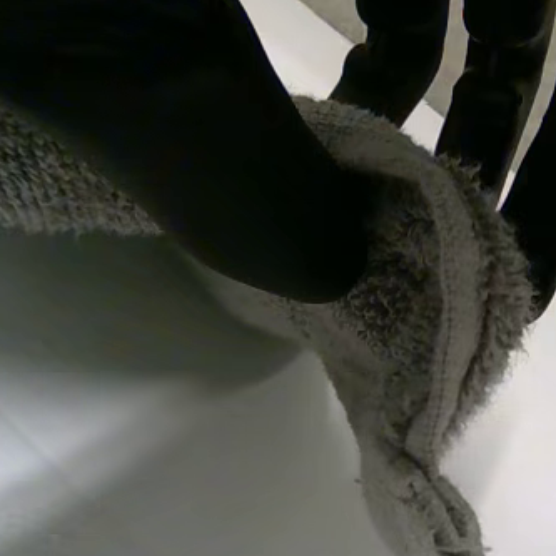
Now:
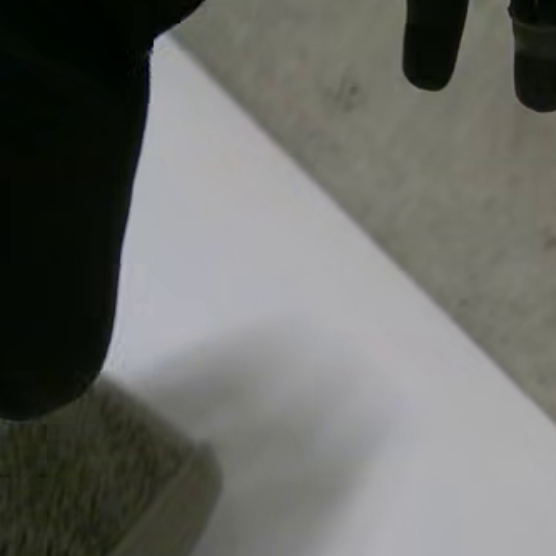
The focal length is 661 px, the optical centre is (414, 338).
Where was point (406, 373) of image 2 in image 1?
out of view
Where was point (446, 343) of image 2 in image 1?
out of view
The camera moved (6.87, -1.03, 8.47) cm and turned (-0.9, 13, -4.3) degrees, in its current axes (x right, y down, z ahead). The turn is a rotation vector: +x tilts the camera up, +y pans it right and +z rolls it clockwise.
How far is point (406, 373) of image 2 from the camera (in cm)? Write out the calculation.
Same point in image 1: out of view, so can't triangulate
Depth ≈ 43.2 cm
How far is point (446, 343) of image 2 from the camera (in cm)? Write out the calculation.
Same point in image 1: out of view, so can't triangulate
Depth ≈ 52.6 cm
